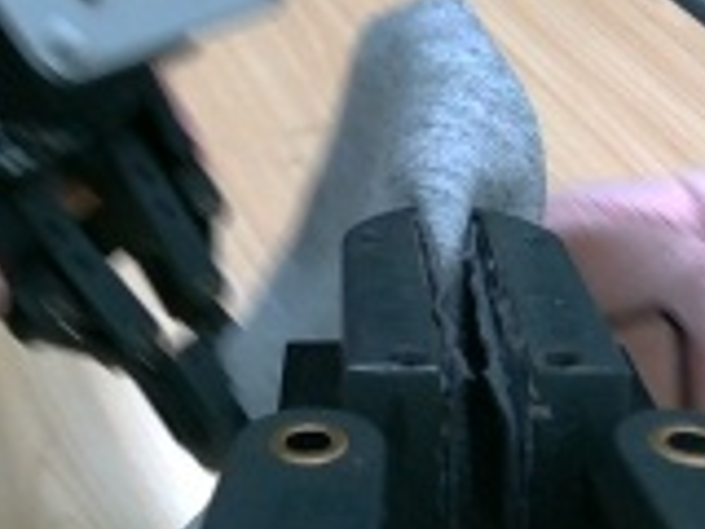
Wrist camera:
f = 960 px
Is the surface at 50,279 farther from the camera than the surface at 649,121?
no

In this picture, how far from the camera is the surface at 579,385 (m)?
0.076

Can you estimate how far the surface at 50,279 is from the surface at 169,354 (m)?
0.034

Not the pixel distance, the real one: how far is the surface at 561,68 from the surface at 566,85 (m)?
0.016

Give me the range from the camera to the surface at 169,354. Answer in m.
0.237

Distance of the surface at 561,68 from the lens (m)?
0.573

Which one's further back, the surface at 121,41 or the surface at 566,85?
surface at 566,85

